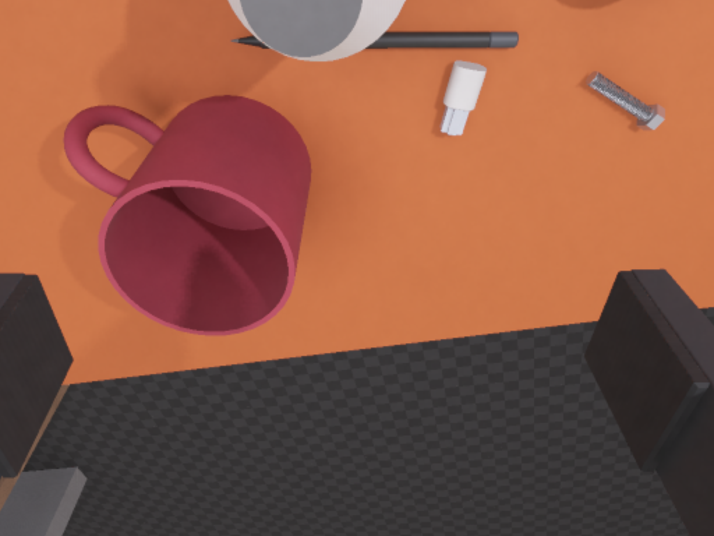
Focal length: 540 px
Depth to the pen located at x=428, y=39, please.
27.4 centimeters
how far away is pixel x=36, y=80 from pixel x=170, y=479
207.3 centimeters
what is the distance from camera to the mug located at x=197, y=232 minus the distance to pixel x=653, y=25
5.8 centimeters
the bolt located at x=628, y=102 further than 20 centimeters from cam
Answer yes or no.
yes
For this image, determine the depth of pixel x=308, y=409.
179.8 centimeters
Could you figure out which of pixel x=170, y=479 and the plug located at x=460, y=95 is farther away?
pixel x=170, y=479
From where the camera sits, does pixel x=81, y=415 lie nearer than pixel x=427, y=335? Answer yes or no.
no
